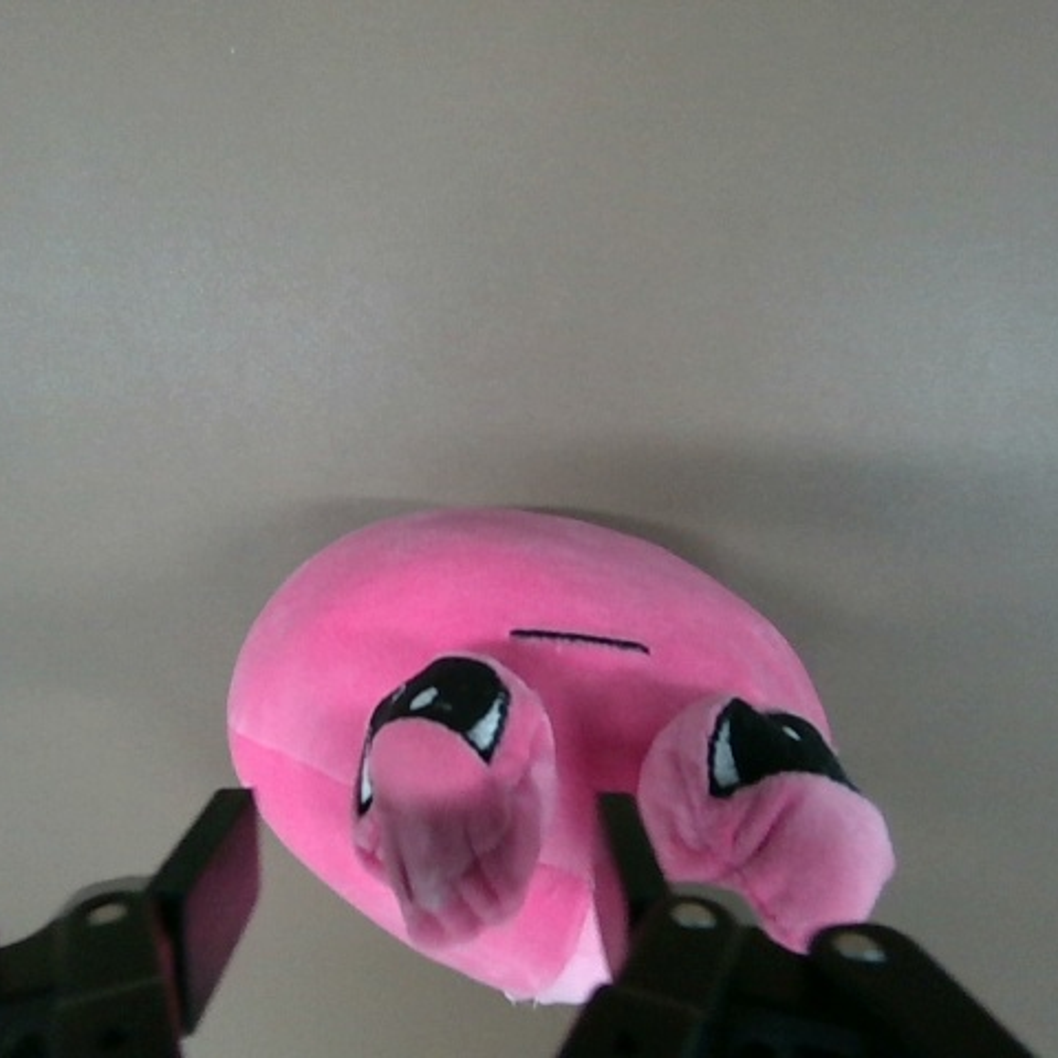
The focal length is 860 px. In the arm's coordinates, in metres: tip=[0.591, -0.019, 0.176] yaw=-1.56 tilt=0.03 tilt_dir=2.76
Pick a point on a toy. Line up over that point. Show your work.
Toy: pixel (514, 596)
Going straight down, the gripper lands at: (428, 821)
Offset right in the image ≈ 0.019 m
Offset up in the image ≈ 0.041 m
Image right, in the arm's axes = (cos(yaw), sin(yaw)) = (cos(-1.56), sin(-1.56)) = (0.011, -1.000)
Image up, in the arm's axes = (-sin(yaw), cos(yaw)) = (1.000, 0.011)
Move = offset right × image right + offset up × image up = 0.019 × (0.011, -1.000) + 0.041 × (1.000, 0.011) = (0.041, -0.019) m
Target = tip + move = (0.591, -0.019) + (0.041, -0.019) = (0.632, -0.038) m
Length of the move = √(0.041² + (-0.019)²) = 0.045 m
Lined up before the move (within 0.02 m)? 0.045 ≥ 0.02, so no
